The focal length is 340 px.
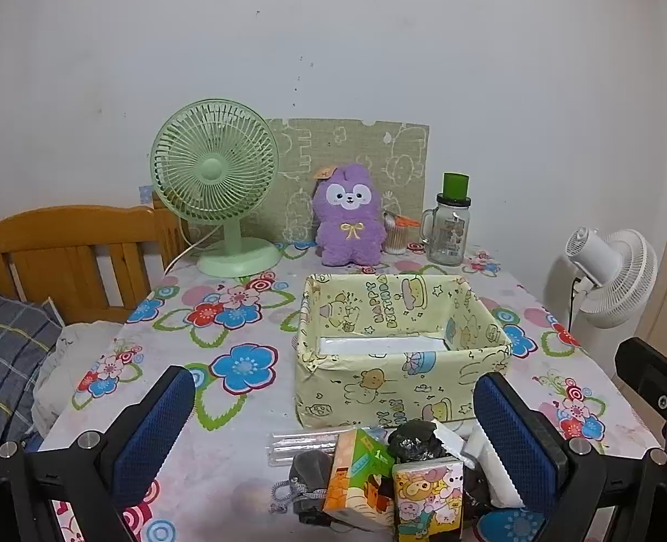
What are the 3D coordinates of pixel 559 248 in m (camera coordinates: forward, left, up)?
(0.834, -0.668, 0.067)

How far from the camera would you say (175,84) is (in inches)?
24.10

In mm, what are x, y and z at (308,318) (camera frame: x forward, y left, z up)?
(323, 24, -46)

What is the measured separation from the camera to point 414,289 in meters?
0.404

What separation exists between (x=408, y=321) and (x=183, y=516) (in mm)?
338

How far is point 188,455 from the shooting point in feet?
0.870

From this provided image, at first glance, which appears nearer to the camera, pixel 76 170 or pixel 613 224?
pixel 76 170

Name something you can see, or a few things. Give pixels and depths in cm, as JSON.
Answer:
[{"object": "orange-green tissue pack", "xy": [356, 482], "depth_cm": 19.9}, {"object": "wooden bed headboard", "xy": [67, 252], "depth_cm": 72.0}, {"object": "purple plush toy", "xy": [349, 219], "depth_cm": 64.9}, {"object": "green desk fan", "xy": [217, 187], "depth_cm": 50.3}, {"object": "cartoon tissue pack", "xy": [430, 504], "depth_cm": 18.9}, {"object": "pale yellow cartoon-print box", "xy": [400, 372], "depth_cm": 26.7}]

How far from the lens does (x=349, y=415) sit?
29.0 cm

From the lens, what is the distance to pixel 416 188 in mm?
754

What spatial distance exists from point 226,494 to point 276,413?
10.9cm

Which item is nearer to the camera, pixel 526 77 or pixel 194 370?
pixel 194 370

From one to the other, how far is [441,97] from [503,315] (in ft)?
1.630

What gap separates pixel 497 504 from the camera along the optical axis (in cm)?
19.2

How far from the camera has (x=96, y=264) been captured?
0.766 m

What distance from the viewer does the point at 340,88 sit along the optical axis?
0.651 metres

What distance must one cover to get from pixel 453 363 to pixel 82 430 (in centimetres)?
39.0

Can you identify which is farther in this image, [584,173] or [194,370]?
[584,173]
